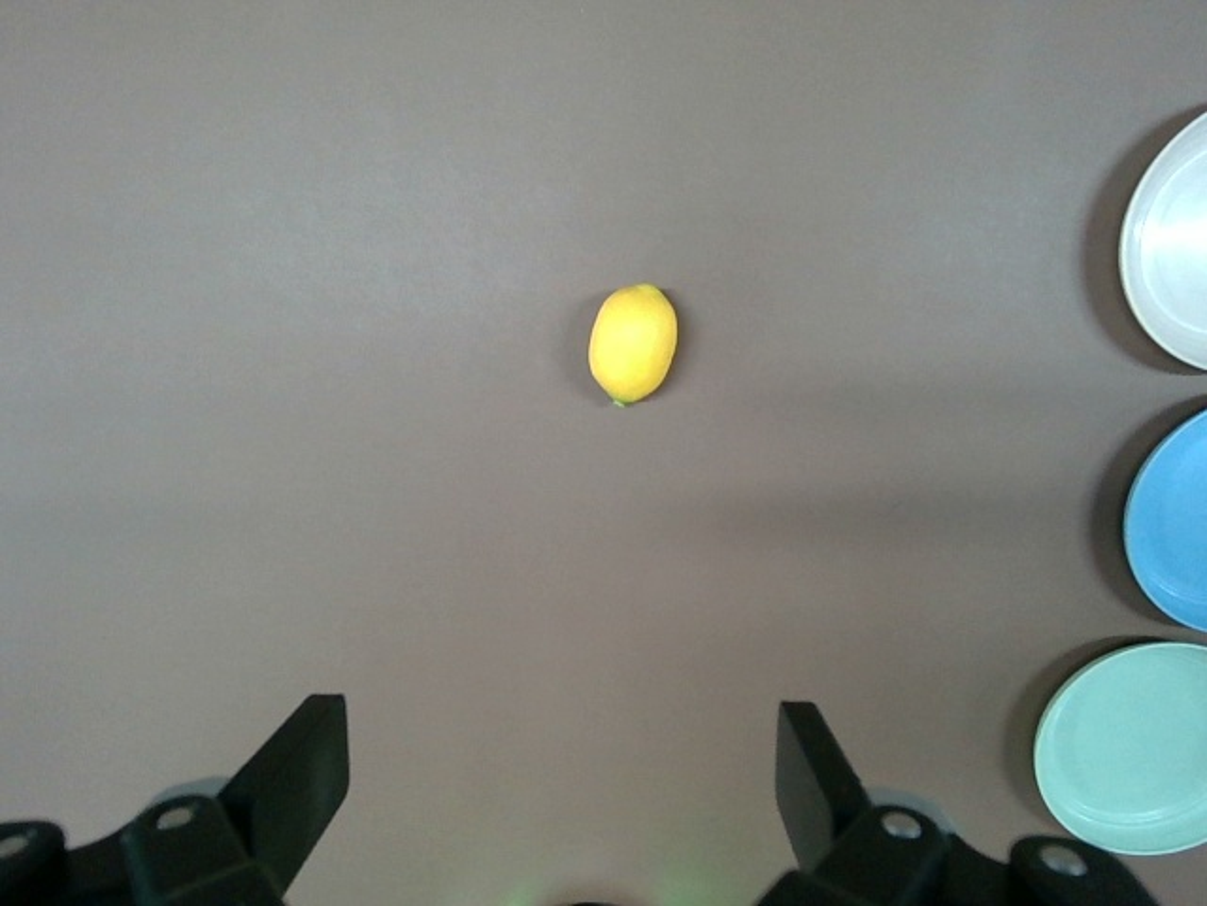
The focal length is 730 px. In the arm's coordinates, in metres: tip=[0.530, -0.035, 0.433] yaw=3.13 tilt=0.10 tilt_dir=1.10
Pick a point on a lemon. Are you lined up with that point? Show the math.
Lemon: pixel (634, 335)
Going straight down, the gripper lands at: (620, 443)
Gap right in the picture ≈ 0.013 m
Gap up in the picture ≈ 0.086 m
Picture right, in the arm's axes = (cos(yaw), sin(yaw)) = (cos(3.13), sin(3.13)) = (-1.000, 0.012)
Picture up, in the arm's axes = (-sin(yaw), cos(yaw)) = (-0.012, -1.000)
Move = gap right * picture right + gap up * picture up = 0.013 * (-1.000, 0.012) + 0.086 * (-0.012, -1.000) = (-0.014, -0.086) m
Goal = tip + move = (0.530, -0.035) + (-0.014, -0.086) = (0.516, -0.121) m
Distance to move = sqrt((-0.014)^2 + (-0.086)^2) = 0.087 m
Lined up (within 0.02 m)? 0.087 >= 0.02, so no
